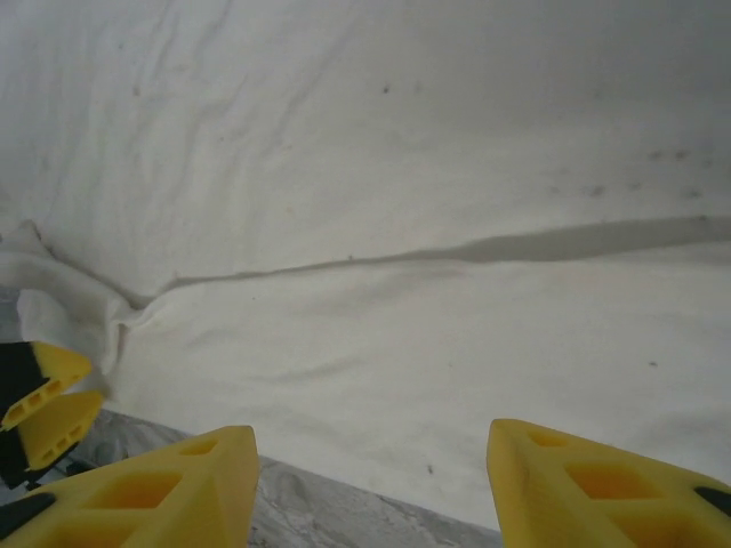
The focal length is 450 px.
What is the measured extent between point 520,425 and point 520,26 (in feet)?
0.431

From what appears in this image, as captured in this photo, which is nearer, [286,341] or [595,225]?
[595,225]

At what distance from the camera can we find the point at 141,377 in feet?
1.170

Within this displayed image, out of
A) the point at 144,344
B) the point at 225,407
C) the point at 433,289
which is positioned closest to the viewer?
the point at 433,289

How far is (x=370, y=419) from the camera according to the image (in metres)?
0.231

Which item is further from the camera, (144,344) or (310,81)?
(144,344)

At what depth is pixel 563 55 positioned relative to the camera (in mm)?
144

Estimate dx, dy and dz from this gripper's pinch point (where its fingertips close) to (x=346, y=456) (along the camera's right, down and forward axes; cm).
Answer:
(-1.2, 6.6, 15.5)

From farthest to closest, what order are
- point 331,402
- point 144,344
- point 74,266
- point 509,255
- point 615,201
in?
point 74,266, point 144,344, point 331,402, point 509,255, point 615,201

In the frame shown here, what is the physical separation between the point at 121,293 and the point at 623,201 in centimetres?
34.4

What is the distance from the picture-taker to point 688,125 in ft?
0.431

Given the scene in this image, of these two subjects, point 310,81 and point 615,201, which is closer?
point 615,201

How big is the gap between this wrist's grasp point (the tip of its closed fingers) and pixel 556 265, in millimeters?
104

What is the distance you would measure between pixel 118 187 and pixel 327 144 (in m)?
0.190

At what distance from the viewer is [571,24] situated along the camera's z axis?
141 mm

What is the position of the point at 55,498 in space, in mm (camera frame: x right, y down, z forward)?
(-45, 32, 64)

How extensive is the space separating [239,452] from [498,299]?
12.3 cm

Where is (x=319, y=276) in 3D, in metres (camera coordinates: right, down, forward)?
(-0.024, 0.001, 0.226)

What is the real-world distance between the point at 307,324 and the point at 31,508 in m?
0.178

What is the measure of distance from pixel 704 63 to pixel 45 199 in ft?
1.483

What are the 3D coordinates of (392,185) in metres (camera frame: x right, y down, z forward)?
(0.011, -0.038, 0.191)

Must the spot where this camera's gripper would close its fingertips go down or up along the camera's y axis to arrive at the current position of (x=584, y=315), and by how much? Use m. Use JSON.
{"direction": "up", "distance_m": 0.020}

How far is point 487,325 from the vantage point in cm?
18.3

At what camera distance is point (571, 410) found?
0.563ft

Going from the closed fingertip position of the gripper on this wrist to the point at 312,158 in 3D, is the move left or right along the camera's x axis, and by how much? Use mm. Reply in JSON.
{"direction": "left", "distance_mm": 27}

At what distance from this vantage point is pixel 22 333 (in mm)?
461

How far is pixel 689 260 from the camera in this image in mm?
139
